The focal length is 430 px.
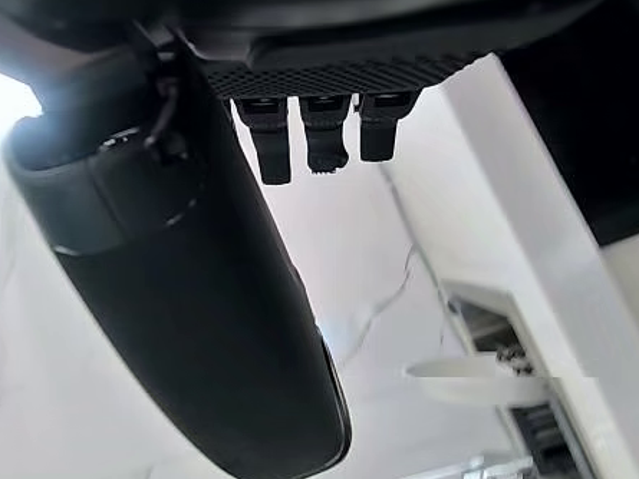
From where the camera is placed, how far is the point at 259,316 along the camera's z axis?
75 mm

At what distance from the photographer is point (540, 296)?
0.275m

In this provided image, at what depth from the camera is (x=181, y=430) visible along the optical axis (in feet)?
0.281

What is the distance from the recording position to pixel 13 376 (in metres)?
0.814

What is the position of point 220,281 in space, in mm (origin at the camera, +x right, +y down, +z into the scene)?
(-16, 7, 68)

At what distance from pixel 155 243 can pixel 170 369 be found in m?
0.025

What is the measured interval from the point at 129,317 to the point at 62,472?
3.075ft

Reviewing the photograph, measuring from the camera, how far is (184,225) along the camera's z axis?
0.202 feet

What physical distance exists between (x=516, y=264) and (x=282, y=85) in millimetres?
244

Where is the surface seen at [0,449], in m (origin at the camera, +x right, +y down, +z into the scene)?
(-0.612, 0.404, 0.803)

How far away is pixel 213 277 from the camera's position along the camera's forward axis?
2.65 inches

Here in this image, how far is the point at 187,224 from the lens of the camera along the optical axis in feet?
0.202

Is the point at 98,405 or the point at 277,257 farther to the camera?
the point at 98,405

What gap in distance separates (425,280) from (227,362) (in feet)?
2.421

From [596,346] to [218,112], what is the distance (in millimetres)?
281

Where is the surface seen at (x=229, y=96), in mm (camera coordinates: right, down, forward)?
(-18, -28, 83)

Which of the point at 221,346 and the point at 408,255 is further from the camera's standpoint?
the point at 408,255

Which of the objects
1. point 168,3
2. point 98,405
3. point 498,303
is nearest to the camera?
point 168,3

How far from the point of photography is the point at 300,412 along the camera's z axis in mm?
91

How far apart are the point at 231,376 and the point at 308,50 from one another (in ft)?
0.185

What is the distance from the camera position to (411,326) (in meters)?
0.782

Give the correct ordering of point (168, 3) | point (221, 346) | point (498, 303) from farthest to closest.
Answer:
point (498, 303)
point (221, 346)
point (168, 3)

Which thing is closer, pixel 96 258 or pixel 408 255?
pixel 96 258
